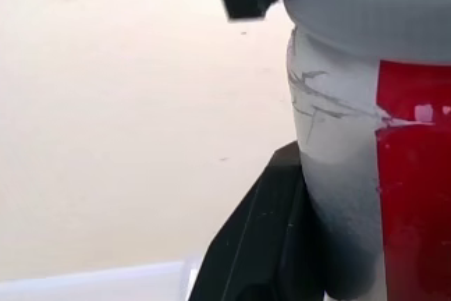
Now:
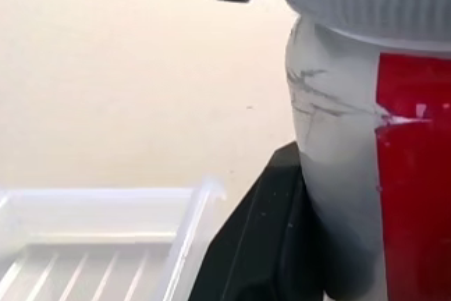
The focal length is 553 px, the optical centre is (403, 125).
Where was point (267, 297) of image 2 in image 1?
on the gripper
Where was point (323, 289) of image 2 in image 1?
on the gripper
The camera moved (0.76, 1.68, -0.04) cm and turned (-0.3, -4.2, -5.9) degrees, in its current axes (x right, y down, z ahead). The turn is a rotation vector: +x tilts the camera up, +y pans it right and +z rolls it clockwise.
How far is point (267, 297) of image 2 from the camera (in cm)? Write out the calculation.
In image 1: it moves with the camera, so can't triangulate
Depth by eye ≈ 8.6 cm
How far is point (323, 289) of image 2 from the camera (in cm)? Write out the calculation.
In image 1: it moves with the camera, so can't triangulate
Depth by eye ≈ 11.2 cm
